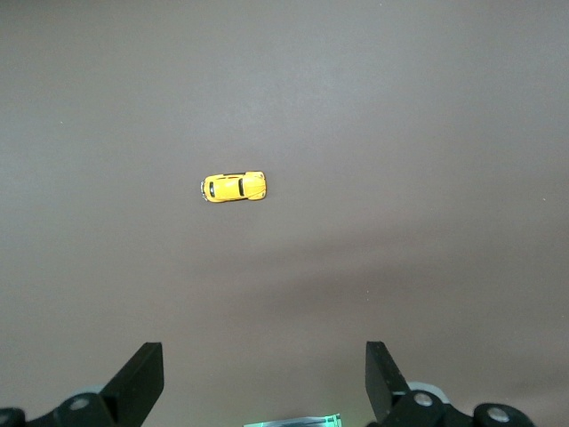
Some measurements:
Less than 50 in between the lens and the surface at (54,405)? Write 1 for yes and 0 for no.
1

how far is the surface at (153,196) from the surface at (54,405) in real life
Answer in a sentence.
It's about 19.1 in.

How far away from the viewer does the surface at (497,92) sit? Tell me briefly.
Close to 21.9 in.

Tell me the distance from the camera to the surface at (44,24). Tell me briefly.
About 22.3 in from the camera.

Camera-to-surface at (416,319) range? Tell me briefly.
24.8 in.

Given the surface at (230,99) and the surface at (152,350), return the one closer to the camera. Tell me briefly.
The surface at (152,350), I think.

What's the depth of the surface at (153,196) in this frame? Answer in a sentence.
Its depth is about 24.0 in.

